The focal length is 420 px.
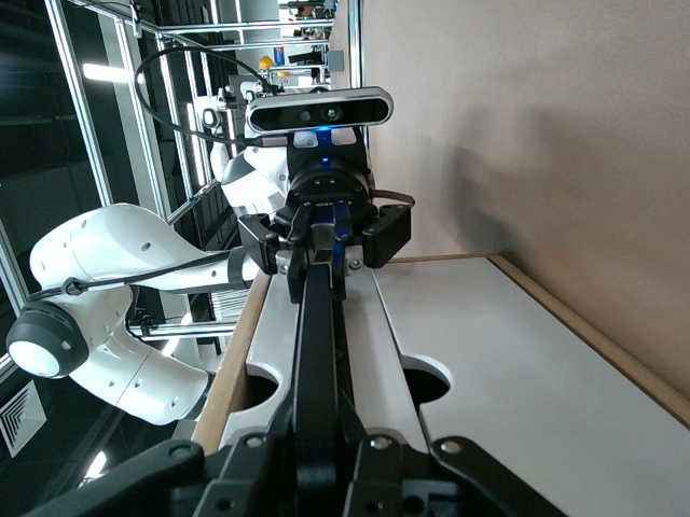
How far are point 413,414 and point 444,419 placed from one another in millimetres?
13

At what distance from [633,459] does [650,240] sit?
0.320ft

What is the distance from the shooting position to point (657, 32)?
0.582 feet

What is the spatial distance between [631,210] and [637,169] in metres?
0.019

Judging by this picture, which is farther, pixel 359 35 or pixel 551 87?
pixel 359 35

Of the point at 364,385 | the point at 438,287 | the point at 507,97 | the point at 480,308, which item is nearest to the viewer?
the point at 364,385

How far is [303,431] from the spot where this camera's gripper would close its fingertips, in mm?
42

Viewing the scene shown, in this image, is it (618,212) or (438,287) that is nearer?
(618,212)

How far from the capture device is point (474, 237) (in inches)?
16.34

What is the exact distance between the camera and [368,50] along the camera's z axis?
1.073m

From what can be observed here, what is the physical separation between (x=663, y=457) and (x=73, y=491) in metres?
0.183

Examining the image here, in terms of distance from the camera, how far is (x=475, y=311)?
253mm

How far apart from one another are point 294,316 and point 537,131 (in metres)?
0.202

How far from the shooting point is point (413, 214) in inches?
26.80

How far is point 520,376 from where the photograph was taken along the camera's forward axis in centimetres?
19.2

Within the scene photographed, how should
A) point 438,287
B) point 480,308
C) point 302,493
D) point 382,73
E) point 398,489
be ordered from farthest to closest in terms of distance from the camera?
point 382,73
point 438,287
point 480,308
point 302,493
point 398,489

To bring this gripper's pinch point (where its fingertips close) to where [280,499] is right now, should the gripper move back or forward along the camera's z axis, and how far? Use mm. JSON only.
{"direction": "back", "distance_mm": 74}

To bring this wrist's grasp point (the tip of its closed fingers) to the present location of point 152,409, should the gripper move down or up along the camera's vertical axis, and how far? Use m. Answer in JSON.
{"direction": "down", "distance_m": 0.161}

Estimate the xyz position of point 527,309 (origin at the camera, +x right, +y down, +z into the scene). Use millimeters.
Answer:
(109, 30, 253)

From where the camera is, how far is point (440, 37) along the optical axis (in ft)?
1.555

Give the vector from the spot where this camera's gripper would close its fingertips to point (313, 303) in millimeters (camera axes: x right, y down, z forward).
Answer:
(-5, -40, 27)

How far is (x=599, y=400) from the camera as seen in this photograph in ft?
0.573

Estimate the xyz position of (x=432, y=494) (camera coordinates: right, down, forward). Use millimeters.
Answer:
(20, 55, 97)

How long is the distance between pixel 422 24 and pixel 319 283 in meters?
0.482

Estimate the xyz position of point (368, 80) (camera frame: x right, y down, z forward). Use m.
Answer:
(0.055, -0.486, 1.122)

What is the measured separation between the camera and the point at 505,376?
0.192m

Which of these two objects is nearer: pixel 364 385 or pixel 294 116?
pixel 364 385
